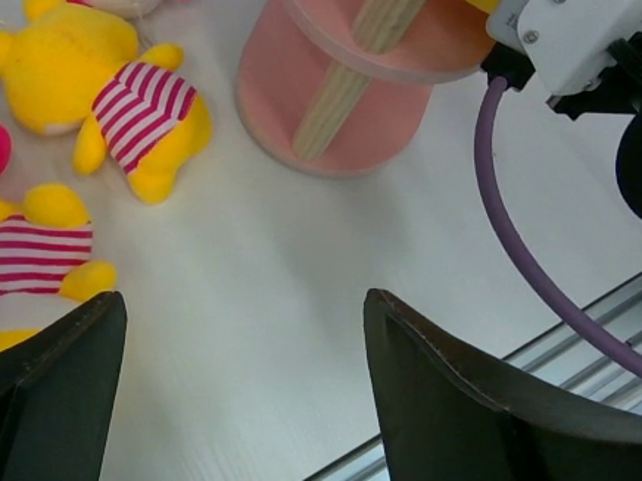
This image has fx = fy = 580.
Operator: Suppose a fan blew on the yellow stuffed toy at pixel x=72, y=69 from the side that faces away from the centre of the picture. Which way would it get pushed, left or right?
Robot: right
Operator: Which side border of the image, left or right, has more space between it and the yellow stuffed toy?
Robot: right
